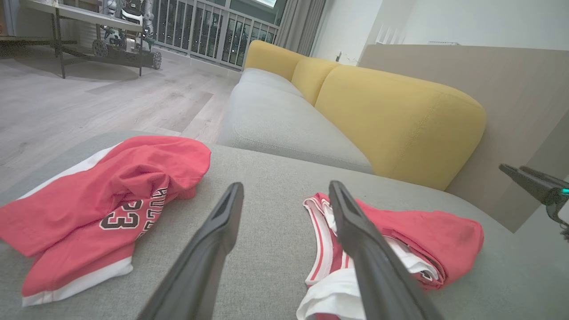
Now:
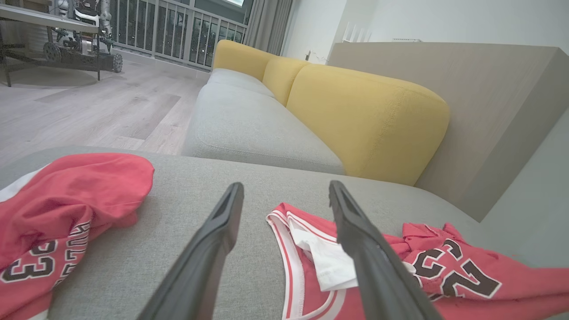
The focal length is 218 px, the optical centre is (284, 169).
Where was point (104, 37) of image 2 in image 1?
[146, 35]
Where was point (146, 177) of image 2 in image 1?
[204, 158]
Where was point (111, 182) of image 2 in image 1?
[178, 159]
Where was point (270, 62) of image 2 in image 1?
[300, 63]
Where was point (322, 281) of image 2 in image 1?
hidden
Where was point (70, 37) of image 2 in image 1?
[116, 35]
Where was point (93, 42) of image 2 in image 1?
[136, 40]
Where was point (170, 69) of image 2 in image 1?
[204, 68]
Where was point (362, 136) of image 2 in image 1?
[393, 138]
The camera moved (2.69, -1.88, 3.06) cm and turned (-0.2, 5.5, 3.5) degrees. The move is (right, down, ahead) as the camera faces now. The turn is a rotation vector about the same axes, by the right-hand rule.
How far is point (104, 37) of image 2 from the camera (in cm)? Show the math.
In image 1: (146, 35)
Lens distortion: too large to triangulate
Depth ≈ 218.4 cm
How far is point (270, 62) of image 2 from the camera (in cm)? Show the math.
In image 1: (300, 63)
Lens distortion: small
With the camera's turn undone = (300, 63) rotated by (0.2, -5.5, -3.5) degrees = (273, 62)
Shift in x = 273 − 270 = 3 px, too small to triangulate
Depth ≈ 250.8 cm
